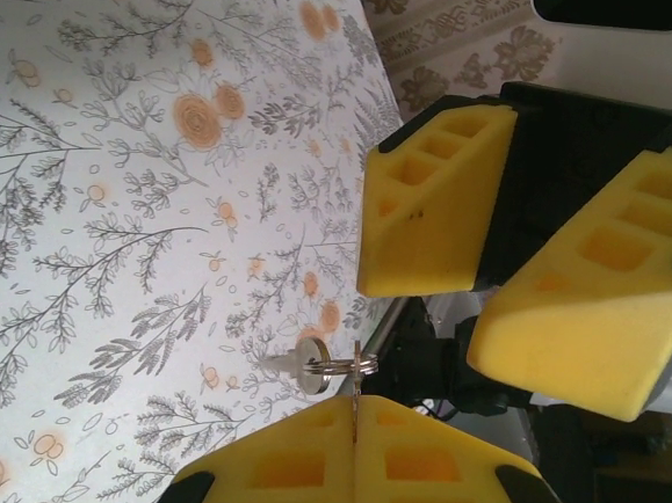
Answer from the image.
Answer this for the image: point (432,272) closer to the camera than point (187,479)?
A: Yes
B: No
B
How far does point (338,42) lie from the point of view of this shot?
A: 501 mm
B: 343 mm
A
which one closer to camera, point (293,326) or point (383,153)?
A: point (383,153)
B: point (293,326)
A
Estimate the camera's range to point (276,197).
A: 560 mm
B: 258 mm
C: 380 mm
C
